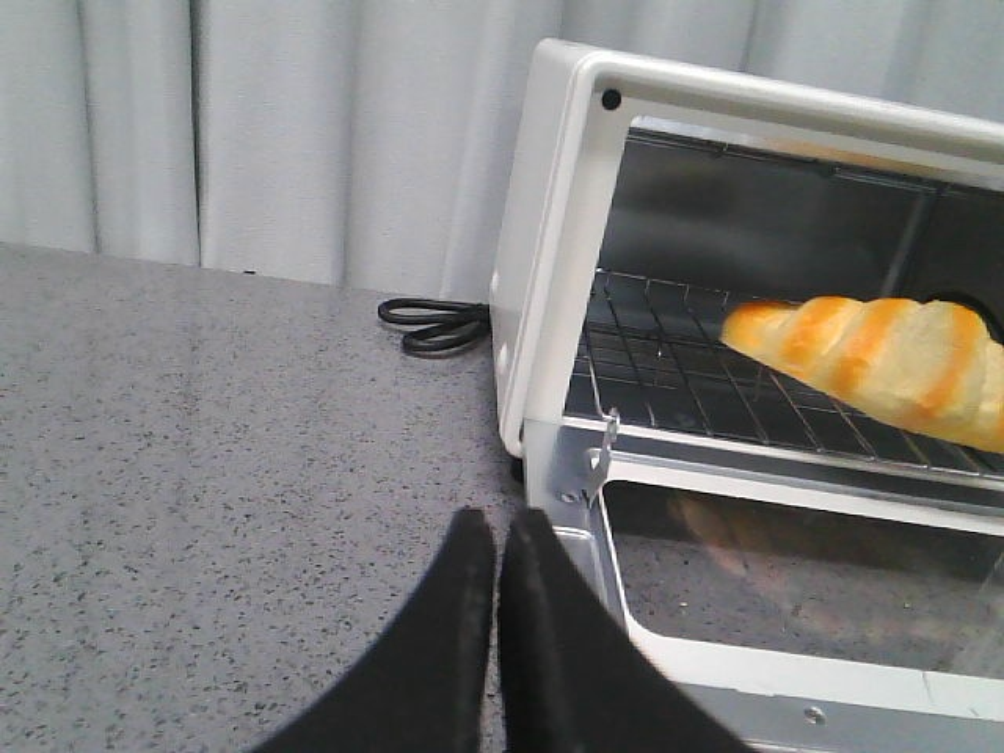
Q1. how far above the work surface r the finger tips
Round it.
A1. 14 centimetres

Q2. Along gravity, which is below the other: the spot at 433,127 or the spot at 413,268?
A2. the spot at 413,268

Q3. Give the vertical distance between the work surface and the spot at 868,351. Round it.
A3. 11 centimetres

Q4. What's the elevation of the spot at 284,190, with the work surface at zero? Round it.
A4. 7 centimetres

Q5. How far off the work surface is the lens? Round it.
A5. 21 centimetres

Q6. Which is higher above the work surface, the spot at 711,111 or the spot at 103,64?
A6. the spot at 711,111

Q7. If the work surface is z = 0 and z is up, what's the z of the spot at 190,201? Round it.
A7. 5 centimetres

